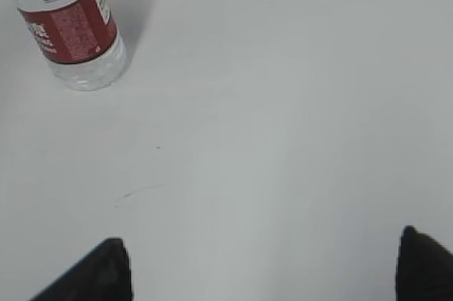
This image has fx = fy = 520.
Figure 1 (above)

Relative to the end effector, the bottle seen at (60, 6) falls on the left.
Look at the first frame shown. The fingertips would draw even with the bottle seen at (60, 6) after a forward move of 27.9 centimeters.
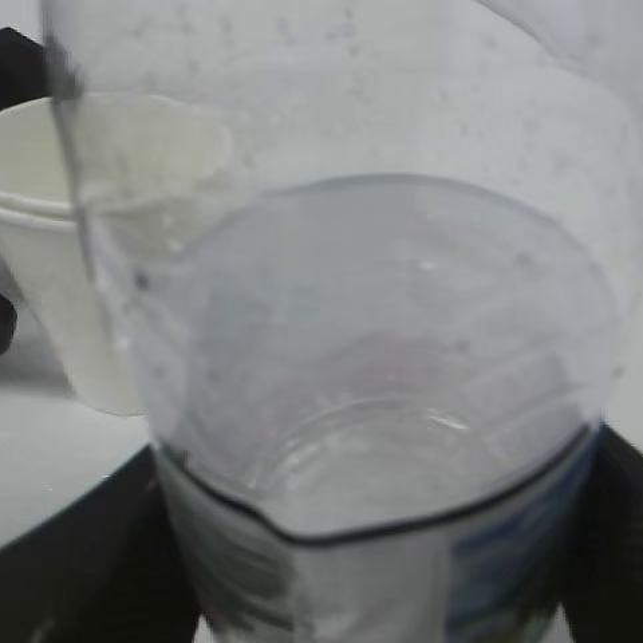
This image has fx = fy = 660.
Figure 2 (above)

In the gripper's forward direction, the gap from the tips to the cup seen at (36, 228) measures 8.0 centimeters.
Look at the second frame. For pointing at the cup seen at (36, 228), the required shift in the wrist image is up.
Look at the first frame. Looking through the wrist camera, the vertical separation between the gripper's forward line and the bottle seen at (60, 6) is 2.1 centimeters up.
